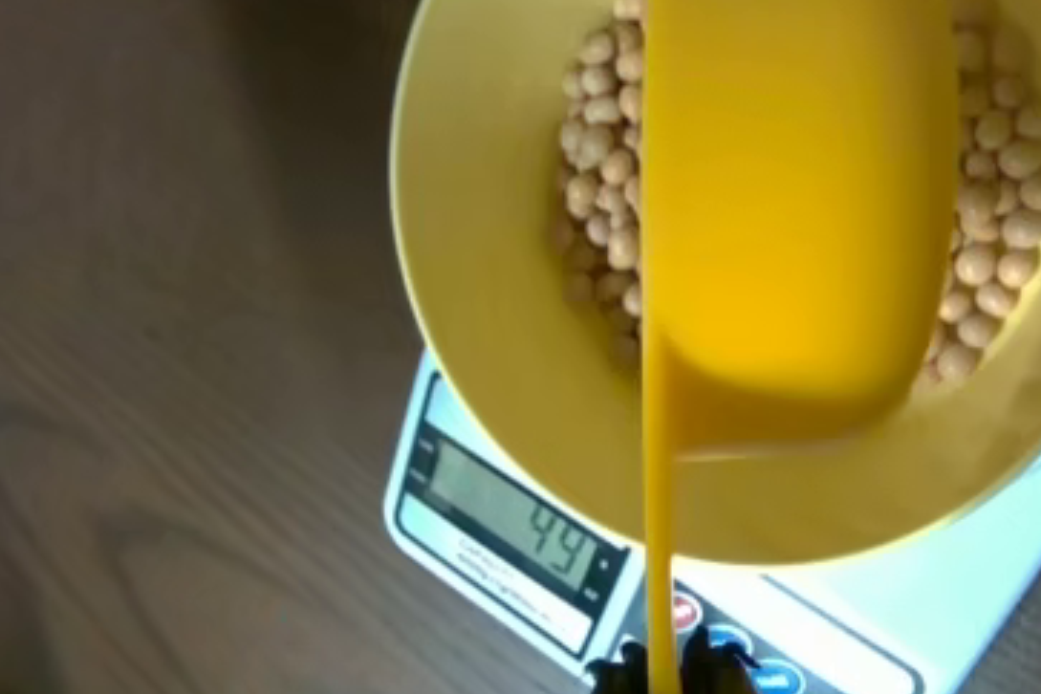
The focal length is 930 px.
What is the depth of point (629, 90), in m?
0.173
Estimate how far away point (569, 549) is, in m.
0.240
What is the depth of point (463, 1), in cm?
15.4
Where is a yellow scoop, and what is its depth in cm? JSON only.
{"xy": [804, 93], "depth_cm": 8.7}
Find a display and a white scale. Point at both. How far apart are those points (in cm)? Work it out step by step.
Display: pixel (517, 517), depth ~ 24.6 cm
White scale: pixel (867, 632), depth ~ 20.5 cm
Difference across the image ~ 8.5 cm
Depth difference = 24.6 - 20.5 = 4.1 cm
Distance = sqrt(difference across the image**2 + depth difference**2) = sqrt(8.5**2 + 4.1**2) = 9.4 cm
